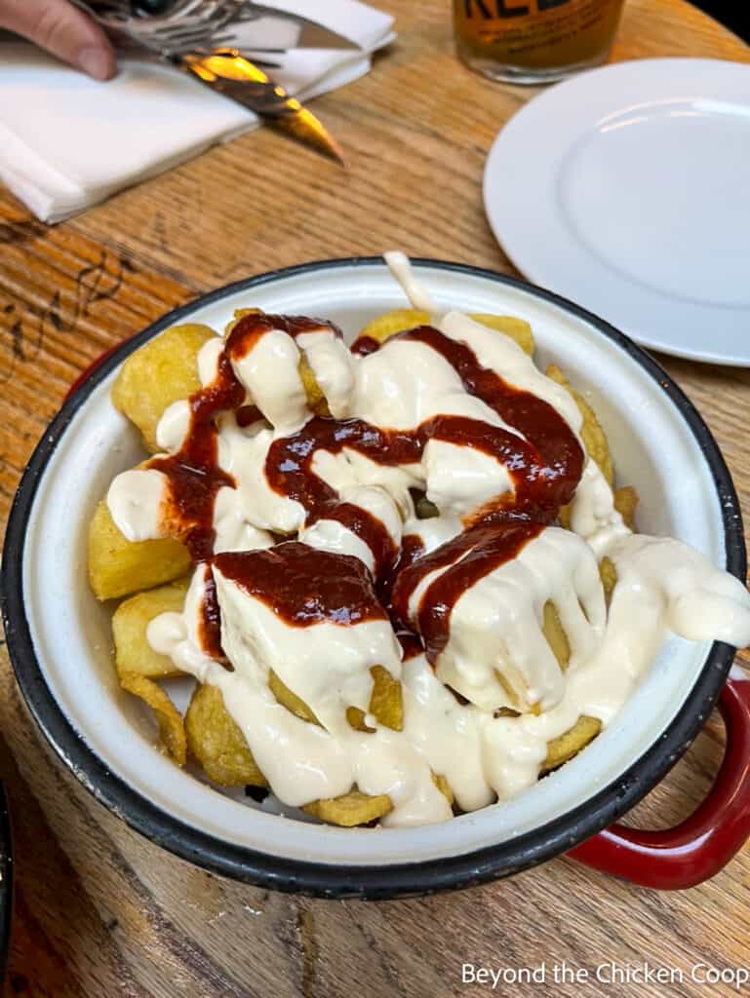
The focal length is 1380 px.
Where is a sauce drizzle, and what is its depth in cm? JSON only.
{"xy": [296, 480], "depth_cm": 31.9}
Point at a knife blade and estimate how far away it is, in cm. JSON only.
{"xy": [259, 96], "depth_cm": 49.5}
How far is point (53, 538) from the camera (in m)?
0.323
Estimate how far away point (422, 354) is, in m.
0.329
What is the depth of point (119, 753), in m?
0.288
